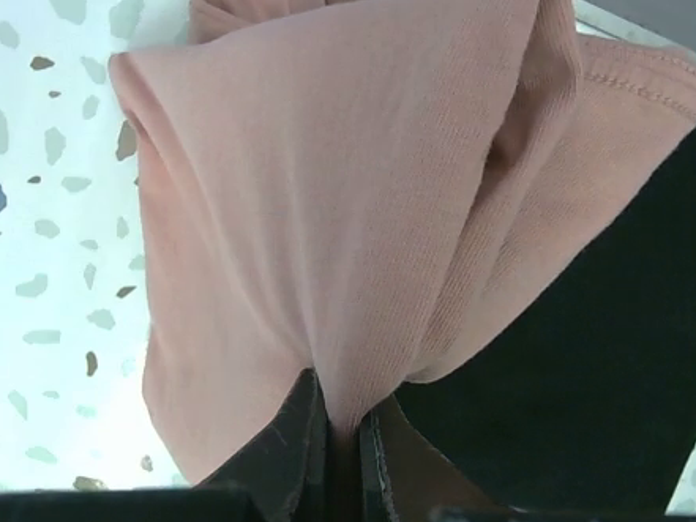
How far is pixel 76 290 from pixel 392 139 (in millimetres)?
250

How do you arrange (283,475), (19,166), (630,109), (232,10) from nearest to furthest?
(283,475), (630,109), (232,10), (19,166)

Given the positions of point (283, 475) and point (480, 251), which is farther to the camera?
point (480, 251)

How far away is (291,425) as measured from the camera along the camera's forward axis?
0.10 metres

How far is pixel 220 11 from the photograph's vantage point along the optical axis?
0.28 m

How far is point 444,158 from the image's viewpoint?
12.2 cm

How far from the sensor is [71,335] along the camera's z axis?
327 mm

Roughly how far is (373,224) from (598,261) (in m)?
0.21

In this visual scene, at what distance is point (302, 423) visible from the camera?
10.5cm

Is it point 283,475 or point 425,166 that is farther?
point 425,166

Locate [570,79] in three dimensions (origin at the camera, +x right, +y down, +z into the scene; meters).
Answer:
(0.045, -0.037, 0.129)

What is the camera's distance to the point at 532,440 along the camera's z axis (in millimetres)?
304

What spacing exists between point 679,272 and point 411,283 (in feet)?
0.78

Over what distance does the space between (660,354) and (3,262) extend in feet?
1.10

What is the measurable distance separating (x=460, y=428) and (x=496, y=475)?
0.112 ft

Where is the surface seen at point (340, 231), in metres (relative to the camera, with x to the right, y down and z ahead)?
(-0.002, -0.006, 0.129)

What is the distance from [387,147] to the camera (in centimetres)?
12.6

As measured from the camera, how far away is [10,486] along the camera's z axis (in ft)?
1.11

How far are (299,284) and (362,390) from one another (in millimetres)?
33

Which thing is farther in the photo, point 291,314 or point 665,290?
point 665,290

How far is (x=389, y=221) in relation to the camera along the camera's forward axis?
12.1 cm

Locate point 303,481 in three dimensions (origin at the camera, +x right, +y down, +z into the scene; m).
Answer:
(-0.006, 0.029, 0.080)

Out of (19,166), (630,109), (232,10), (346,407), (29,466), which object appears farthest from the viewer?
(29,466)
